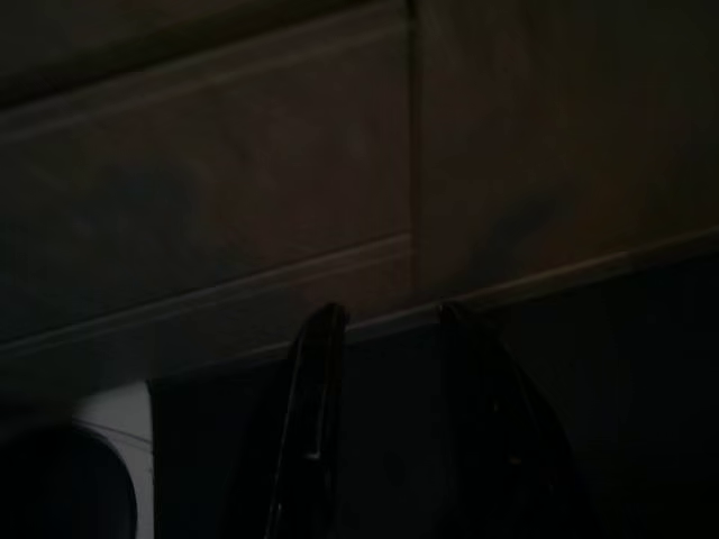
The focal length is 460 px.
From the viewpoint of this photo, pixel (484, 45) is 27.5 cm away.
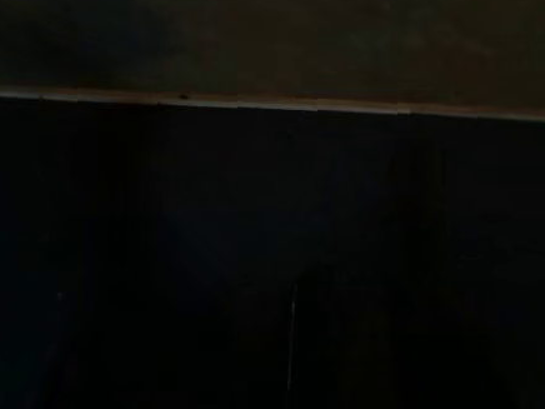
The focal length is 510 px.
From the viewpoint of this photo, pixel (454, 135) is 11.5 cm away.
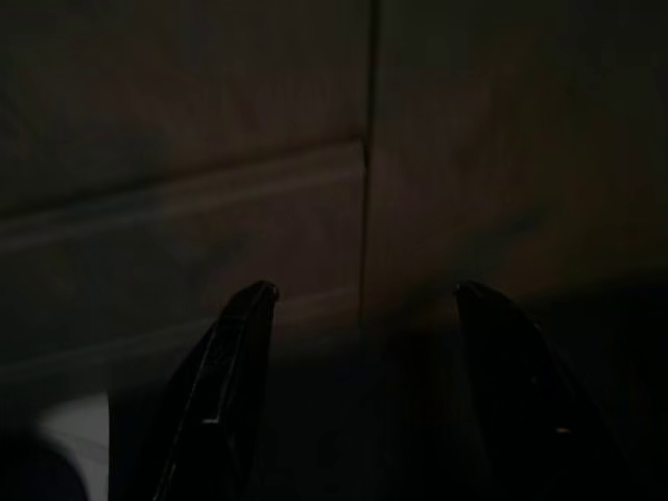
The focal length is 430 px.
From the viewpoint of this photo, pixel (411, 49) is 20.6 cm away.
